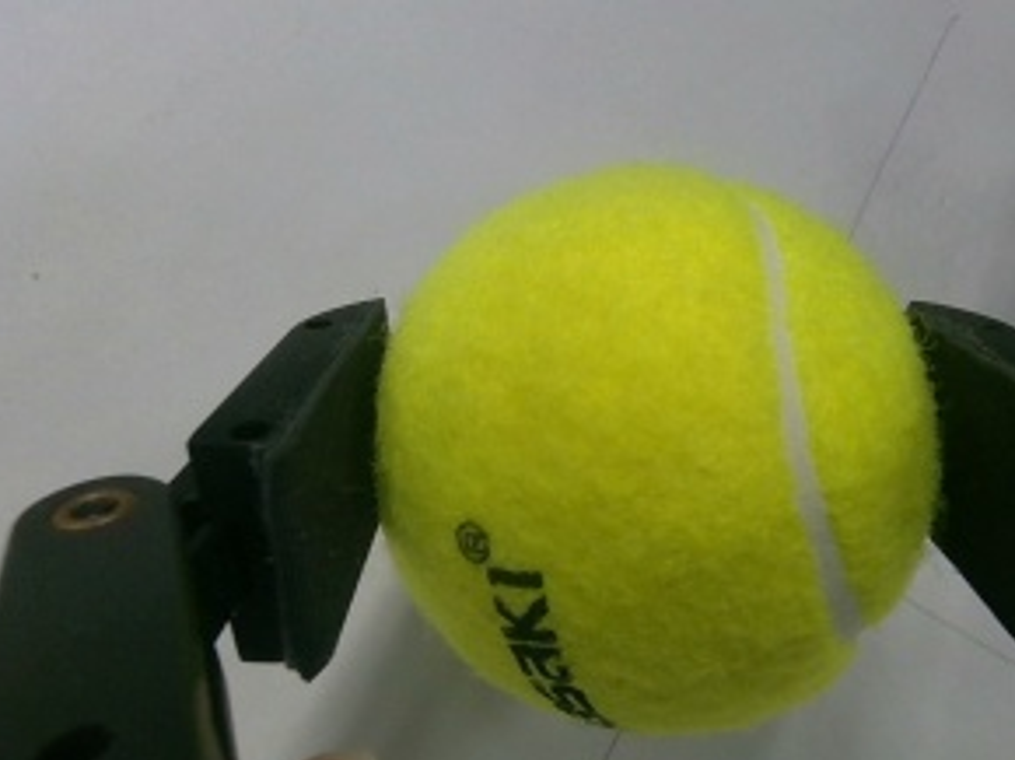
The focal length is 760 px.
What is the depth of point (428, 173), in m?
0.172
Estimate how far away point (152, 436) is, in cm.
13.5
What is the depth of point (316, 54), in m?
0.179
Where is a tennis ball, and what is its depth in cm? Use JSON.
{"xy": [659, 464], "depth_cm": 7.3}
